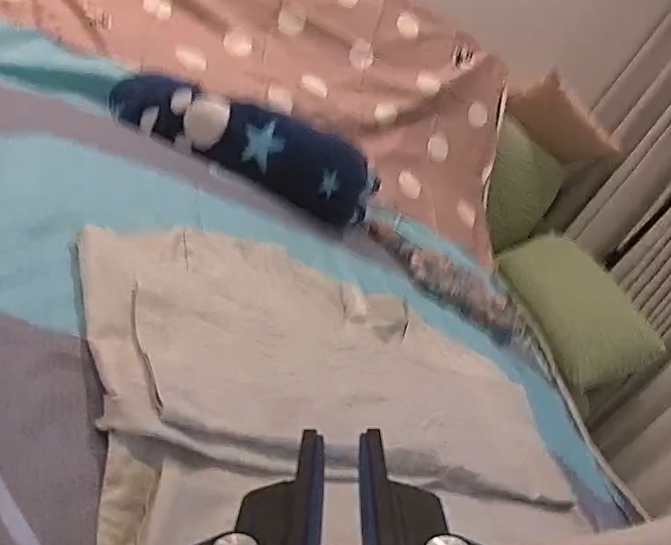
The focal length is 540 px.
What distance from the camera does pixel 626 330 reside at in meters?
1.236

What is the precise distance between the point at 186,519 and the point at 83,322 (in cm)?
13.7

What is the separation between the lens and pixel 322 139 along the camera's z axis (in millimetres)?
636

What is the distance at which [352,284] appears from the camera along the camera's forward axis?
1.851 feet

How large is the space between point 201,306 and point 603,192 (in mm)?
1678

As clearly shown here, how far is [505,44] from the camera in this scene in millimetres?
1575

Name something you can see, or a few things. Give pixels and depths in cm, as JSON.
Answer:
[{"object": "grey garment", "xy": [303, 355], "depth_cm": 40.1}, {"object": "pink dotted sheet", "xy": [233, 3], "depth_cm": 111.3}]

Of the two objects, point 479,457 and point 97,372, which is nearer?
point 97,372

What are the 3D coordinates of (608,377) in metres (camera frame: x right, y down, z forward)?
(0.680, 0.254, 1.213)

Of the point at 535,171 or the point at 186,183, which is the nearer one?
the point at 186,183

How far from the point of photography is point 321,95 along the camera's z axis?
118.4 centimetres

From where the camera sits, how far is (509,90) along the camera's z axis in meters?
1.632

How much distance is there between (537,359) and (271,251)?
0.653m

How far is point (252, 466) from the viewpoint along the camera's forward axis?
287mm

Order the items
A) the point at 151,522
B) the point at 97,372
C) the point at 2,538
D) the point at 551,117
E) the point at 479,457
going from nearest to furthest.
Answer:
the point at 2,538
the point at 151,522
the point at 97,372
the point at 479,457
the point at 551,117

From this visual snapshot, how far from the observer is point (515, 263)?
5.140 ft

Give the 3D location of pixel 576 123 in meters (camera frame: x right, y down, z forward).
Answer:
(0.763, -0.484, 1.563)

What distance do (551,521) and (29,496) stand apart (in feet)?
1.359
